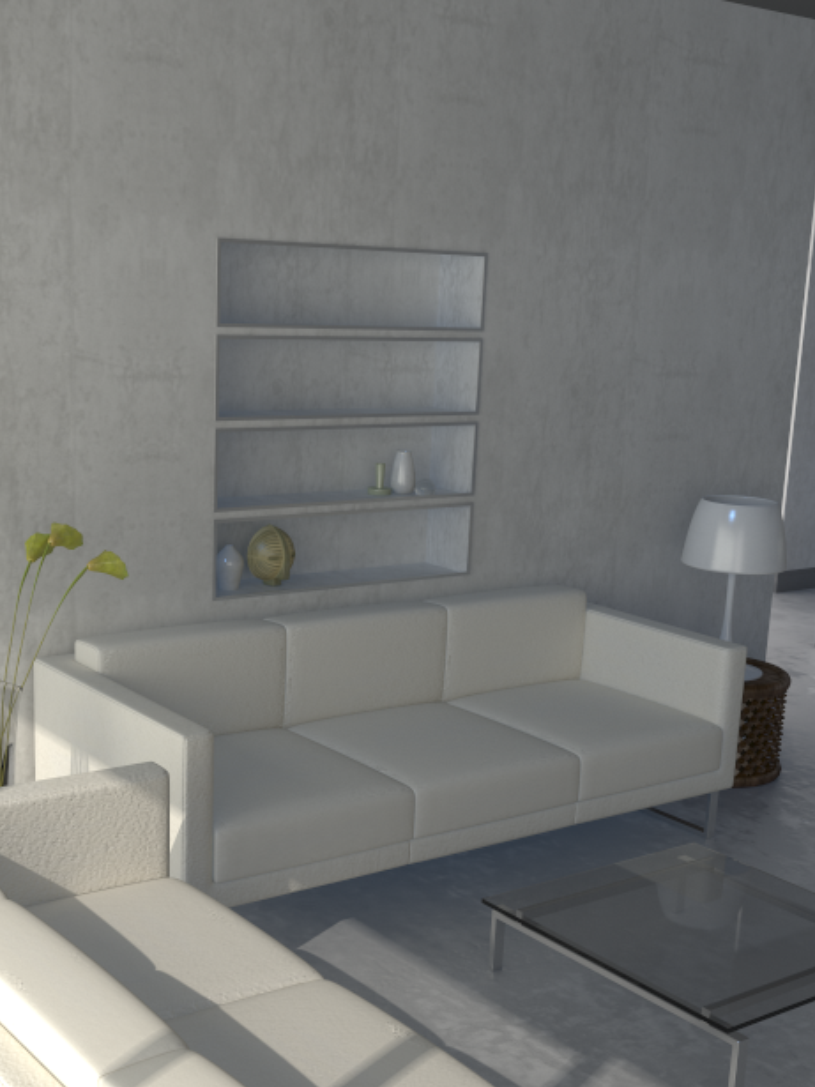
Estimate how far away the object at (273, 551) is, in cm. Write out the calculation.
Opposite edges: (270, 524), (270, 586)
Actual span ≈ 18.1 cm
Apparent span = 586 - 524 = 62 px
Focal length ≈ 1570 px
Depth = focal length · actual span / apparent span = 1570 · 18.1 / 62 = 458.3 cm
